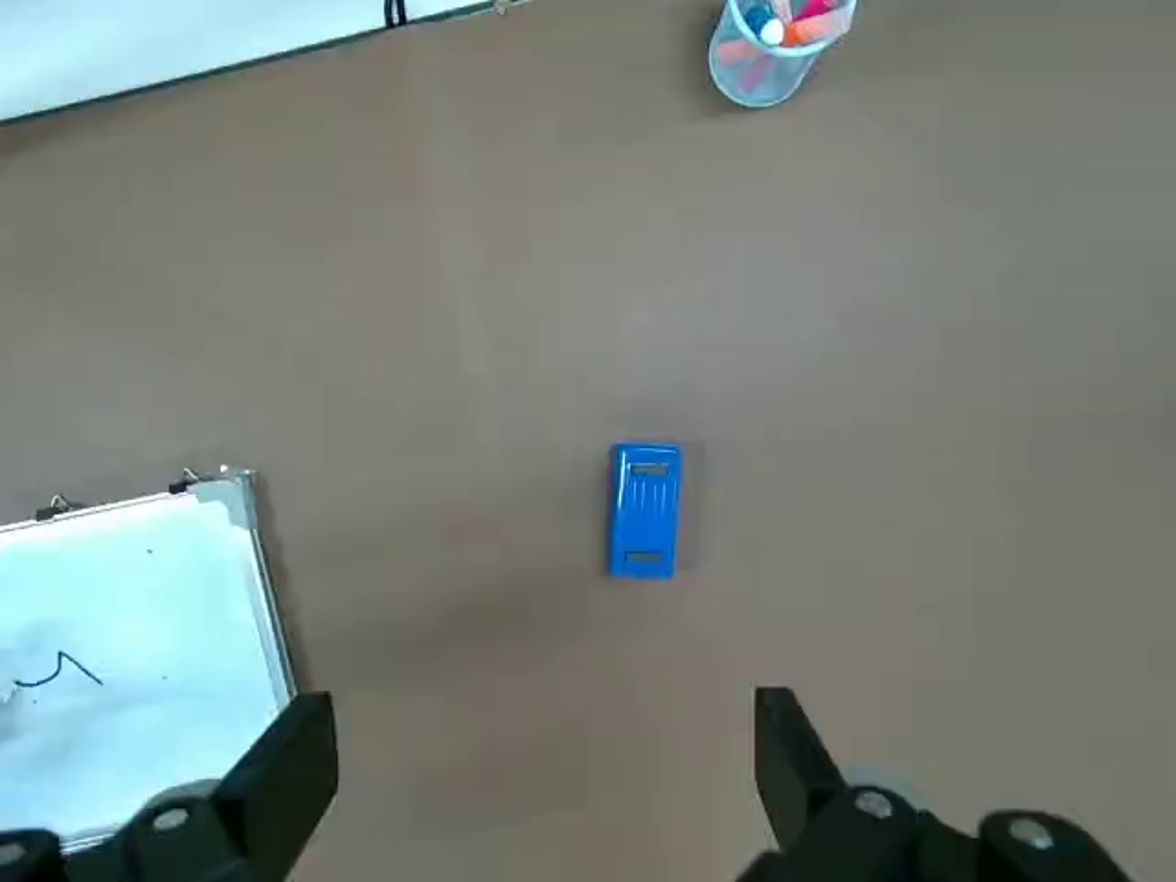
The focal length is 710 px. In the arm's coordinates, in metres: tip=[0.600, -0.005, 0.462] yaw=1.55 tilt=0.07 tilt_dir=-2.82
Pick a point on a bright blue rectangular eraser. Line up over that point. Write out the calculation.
Bright blue rectangular eraser: pixel (647, 469)
Spot straight below the gripper: (595, 483)
Gap right in the picture ≈ 0.043 m
Gap up in the picture ≈ 0.015 m
Picture right, in the arm's axes = (cos(yaw), sin(yaw)) = (cos(1.55), sin(1.55)) = (0.021, 1.000)
Picture up, in the arm's axes = (-sin(yaw), cos(yaw)) = (-1.000, 0.021)
Move = gap right × picture right + gap up × picture up = 0.043 × (0.021, 1.000) + 0.015 × (-1.000, 0.021) = (-0.014, 0.043) m
Target = tip + move = (0.600, -0.005) + (-0.014, 0.043) = (0.586, 0.038) m
Distance to move = √((-0.014)² + 0.043²) = 0.045 m
Lined up before moving (within 0.02 m)? 0.045 ≥ 0.02, so no
